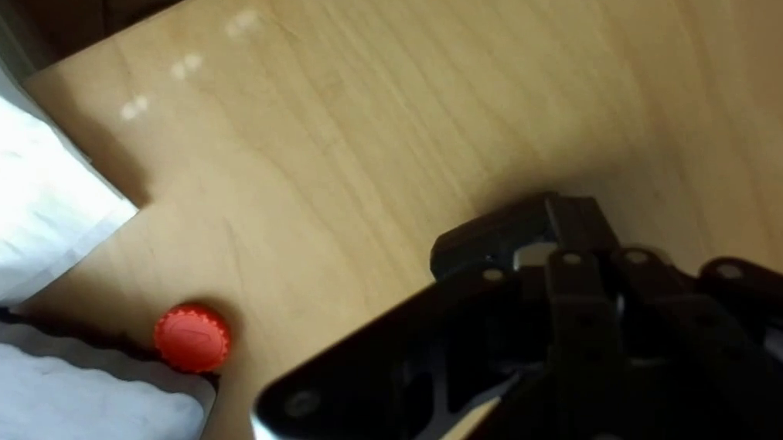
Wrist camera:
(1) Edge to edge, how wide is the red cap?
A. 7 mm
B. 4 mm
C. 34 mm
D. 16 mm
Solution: C.
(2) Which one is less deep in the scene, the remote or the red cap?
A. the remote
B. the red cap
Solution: A.
